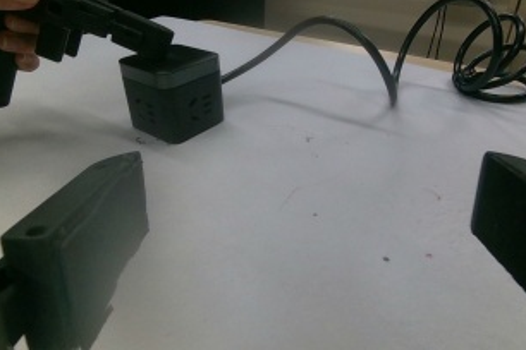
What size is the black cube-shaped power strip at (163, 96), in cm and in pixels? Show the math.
Physical span ~ 7.1 cm
Edge pixels: (129, 104), (220, 84)
Apparent span = sqrt((220 - 129)**2 + (104 - 84)**2) = 93 px
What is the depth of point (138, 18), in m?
0.261
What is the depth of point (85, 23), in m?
0.241
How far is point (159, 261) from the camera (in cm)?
18.4
